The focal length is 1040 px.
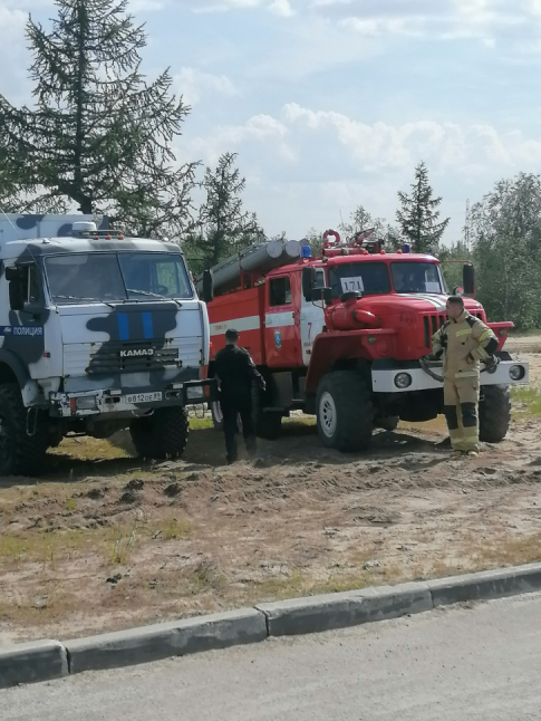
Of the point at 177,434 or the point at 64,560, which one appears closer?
the point at 64,560

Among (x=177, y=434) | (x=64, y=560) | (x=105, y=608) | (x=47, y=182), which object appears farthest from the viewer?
(x=47, y=182)

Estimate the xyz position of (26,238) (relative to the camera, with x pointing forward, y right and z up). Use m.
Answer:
(13.28, -3.12, 1.56)

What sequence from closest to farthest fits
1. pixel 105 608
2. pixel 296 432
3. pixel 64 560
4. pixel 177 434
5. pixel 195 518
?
pixel 105 608 < pixel 64 560 < pixel 195 518 < pixel 177 434 < pixel 296 432

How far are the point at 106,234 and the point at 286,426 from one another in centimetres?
550

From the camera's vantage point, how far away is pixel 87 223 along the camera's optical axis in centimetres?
1294

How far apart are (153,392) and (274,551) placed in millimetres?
4680

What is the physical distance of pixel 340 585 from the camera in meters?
6.14

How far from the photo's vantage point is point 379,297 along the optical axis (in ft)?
42.6

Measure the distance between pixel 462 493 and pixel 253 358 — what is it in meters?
6.11

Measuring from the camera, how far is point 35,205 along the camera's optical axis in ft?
78.3

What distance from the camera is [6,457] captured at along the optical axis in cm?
1219

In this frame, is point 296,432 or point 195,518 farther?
point 296,432

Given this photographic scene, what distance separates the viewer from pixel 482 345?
37.4 ft

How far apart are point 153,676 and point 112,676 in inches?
8.1

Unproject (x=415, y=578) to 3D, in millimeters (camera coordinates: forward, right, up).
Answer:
(6304, 885, -1331)

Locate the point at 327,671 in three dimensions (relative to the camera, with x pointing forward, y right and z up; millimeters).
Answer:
(5035, 277, -1515)

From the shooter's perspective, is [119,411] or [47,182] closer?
[119,411]

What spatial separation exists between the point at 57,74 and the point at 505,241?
32.9 metres

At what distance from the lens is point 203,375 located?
484 inches

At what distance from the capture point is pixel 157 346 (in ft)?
38.4

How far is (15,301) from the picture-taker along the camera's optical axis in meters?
11.7

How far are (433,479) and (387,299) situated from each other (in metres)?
3.46
